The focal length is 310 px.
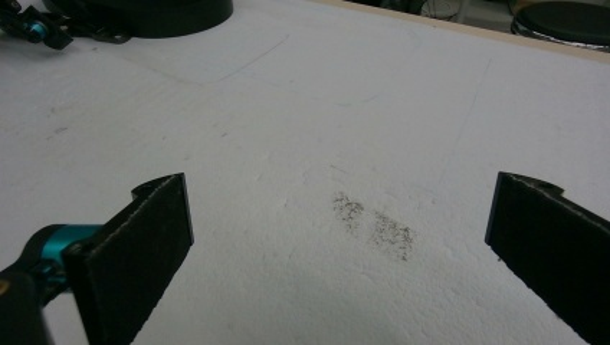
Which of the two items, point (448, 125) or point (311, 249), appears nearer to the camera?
point (311, 249)

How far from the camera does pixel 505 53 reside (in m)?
0.314

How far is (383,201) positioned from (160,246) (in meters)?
0.136

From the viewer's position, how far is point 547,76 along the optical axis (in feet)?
0.926

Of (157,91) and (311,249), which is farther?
(157,91)

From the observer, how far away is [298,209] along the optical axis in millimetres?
181

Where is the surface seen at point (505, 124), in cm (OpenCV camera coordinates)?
(15.1, -3.6, 23.4)

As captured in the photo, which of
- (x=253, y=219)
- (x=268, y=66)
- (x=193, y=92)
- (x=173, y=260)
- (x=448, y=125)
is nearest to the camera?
(x=173, y=260)

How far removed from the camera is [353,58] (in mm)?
310

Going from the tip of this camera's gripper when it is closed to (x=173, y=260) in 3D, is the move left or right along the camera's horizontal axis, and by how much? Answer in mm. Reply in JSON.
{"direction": "left", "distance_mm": 42}

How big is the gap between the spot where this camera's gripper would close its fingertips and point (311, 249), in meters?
0.061

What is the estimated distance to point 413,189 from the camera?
0.190 m

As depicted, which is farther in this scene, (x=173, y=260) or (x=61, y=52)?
(x=61, y=52)

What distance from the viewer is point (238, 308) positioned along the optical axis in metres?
0.142

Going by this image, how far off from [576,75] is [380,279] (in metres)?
0.286

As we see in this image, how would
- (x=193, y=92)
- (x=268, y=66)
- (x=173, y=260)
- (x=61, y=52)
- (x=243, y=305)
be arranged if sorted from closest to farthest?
(x=173, y=260) → (x=243, y=305) → (x=193, y=92) → (x=268, y=66) → (x=61, y=52)

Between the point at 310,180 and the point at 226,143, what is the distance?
2.73 inches

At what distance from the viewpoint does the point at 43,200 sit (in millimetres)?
188

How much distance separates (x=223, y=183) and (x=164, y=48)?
0.715 feet

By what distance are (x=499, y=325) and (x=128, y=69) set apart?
347 millimetres

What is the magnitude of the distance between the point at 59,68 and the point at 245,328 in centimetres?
32.2

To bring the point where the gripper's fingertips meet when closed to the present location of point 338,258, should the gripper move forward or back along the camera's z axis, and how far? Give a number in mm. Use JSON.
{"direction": "forward", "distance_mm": 47}

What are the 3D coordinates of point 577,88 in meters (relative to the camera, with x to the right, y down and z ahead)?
(0.236, -0.073, 0.269)

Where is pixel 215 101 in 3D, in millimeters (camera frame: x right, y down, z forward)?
(-74, -59, 259)

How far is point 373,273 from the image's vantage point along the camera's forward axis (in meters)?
0.153

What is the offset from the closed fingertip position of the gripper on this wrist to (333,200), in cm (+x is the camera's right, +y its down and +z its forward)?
(0.8, 1.0, 7.3)

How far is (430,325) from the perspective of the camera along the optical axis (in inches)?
5.34
